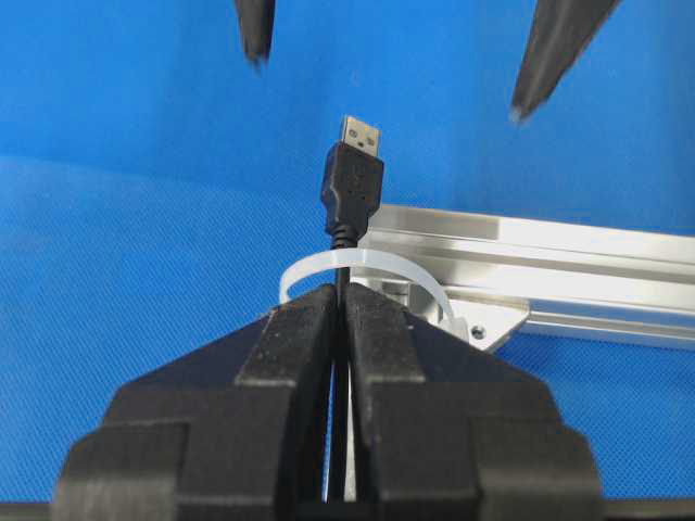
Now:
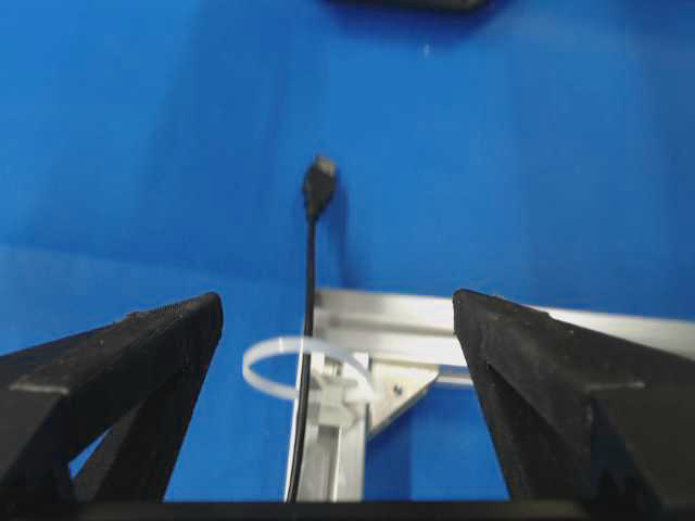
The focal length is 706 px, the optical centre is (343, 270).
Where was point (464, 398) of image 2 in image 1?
[559, 347]
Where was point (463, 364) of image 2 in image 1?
[561, 301]
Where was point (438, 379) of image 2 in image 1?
[527, 320]
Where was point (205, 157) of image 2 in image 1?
[225, 56]
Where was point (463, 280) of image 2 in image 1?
[548, 202]
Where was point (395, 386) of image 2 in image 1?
[474, 328]
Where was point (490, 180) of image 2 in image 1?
[576, 83]
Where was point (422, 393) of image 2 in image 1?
[505, 339]
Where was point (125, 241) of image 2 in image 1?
[126, 155]
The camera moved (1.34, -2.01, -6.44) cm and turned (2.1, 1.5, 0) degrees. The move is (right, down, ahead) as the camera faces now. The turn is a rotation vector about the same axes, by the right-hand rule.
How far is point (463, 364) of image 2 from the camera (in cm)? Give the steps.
Same point in image 1: (561, 301)
Lens distortion: small
Corrected for the turn = (561, 301) rotated by (-2.1, -1.5, 0) degrees = (541, 327)
Shift in x = 541 − 463 = 78 px
Pixels from centre = 541 − 343 = 198 px
Depth = (focal length × move right − pixels from centre × move ahead) / shift = (706 × 1.34 − 198 × (-6.44)) / 78 = (946.04 − (-1275.12)) / 78 = 2221.16 / 78 = 28.5 cm
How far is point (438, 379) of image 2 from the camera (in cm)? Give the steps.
Same point in image 1: (527, 320)
Lens distortion: small
Corrected for the turn = (527, 320) rotated by (-2.1, -1.5, 0) degrees = (508, 346)
Shift in x = 508 − 438 = 70 px
Pixels from centre = 508 − 343 = 165 px
Depth = (focal length × move right − pixels from centre × move ahead) / shift = (706 × 1.34 − 165 × (-6.44)) / 70 = (946.04 − (-1062.6)) / 70 = 2008.64 / 70 = 28.7 cm
